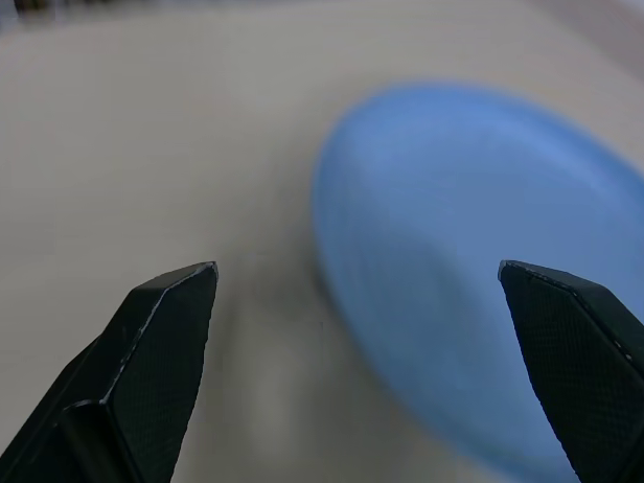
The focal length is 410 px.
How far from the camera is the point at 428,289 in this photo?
6.04 inches

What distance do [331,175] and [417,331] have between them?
0.234ft

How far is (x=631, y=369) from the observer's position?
6.0 cm

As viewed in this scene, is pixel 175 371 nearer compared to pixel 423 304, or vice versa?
pixel 175 371

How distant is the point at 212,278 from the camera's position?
102mm

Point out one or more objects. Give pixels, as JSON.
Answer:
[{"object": "plate", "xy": [481, 302]}]

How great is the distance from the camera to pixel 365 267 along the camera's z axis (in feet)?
0.49

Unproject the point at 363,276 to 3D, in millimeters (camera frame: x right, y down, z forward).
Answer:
(15, 12, 148)

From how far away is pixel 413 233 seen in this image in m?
0.17

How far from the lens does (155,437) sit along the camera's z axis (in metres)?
0.07

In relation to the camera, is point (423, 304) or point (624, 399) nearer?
point (624, 399)

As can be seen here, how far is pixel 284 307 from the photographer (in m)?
0.14

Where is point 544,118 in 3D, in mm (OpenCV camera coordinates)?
(128, -71, 236)

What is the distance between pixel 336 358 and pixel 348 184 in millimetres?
72

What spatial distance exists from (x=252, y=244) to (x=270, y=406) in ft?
0.19

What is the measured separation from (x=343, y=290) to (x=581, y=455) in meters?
0.08

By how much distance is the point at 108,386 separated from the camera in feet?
0.19
